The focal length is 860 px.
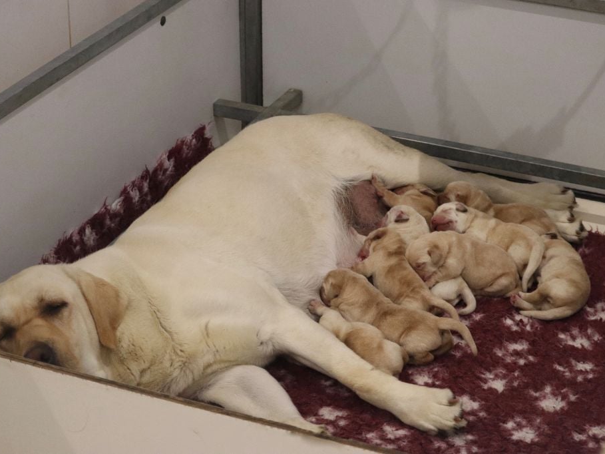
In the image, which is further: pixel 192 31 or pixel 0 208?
pixel 192 31

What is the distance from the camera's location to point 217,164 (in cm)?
253

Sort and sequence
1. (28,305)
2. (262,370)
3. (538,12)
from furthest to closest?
(538,12) > (262,370) > (28,305)

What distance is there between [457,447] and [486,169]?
4.61 feet

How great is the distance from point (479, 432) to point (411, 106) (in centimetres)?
149

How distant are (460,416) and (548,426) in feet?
0.83

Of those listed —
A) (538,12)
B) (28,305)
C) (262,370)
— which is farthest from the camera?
(538,12)

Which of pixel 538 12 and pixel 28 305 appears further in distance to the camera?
pixel 538 12

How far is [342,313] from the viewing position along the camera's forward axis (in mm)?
2381

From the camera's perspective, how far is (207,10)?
3.13 m

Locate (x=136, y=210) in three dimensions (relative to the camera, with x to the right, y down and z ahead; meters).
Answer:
(-0.56, -0.06, 2.88)

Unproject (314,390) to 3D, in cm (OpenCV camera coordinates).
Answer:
(3, 43, 226)

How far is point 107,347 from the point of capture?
1.89 m

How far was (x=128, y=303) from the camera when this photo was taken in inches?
77.2

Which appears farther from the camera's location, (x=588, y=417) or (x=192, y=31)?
(x=192, y=31)

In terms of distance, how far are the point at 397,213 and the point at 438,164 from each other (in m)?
0.37

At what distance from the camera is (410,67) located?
318 centimetres

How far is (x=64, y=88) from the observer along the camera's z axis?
2445 mm

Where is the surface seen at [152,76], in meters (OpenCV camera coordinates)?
(-0.50, -0.50, 2.87)

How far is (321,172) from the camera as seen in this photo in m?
2.70

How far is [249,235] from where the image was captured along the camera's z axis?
92.3 inches

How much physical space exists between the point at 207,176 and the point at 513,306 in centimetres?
98

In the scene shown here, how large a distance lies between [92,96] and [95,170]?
0.79 feet
